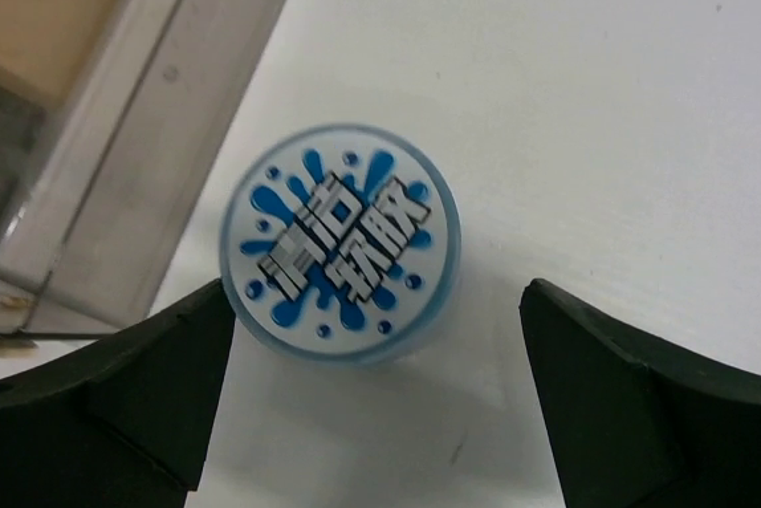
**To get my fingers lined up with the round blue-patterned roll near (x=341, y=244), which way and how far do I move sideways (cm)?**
Left: 0.9 centimetres.

